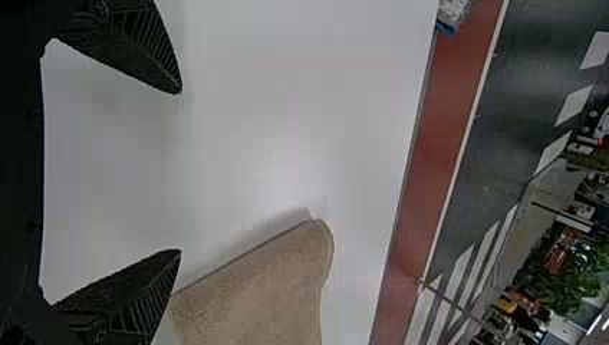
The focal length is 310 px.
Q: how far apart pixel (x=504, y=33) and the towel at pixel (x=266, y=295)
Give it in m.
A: 2.97 metres
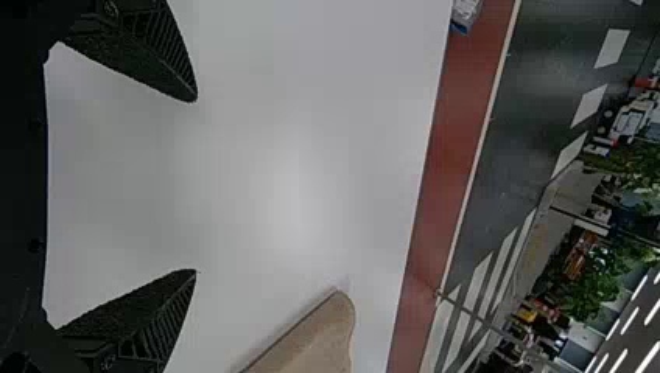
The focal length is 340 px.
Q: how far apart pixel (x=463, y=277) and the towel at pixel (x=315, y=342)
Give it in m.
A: 3.96 metres
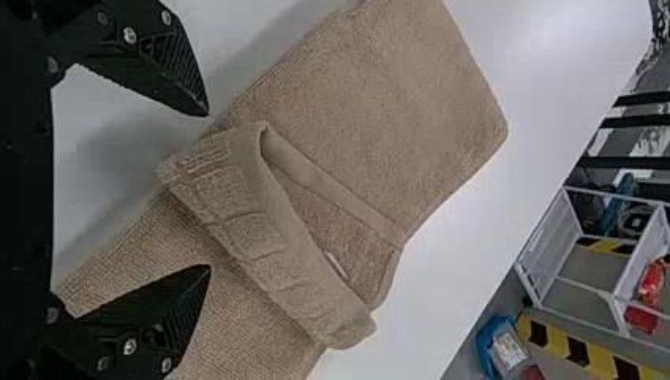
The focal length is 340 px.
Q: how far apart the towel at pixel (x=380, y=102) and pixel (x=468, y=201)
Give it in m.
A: 0.15 metres
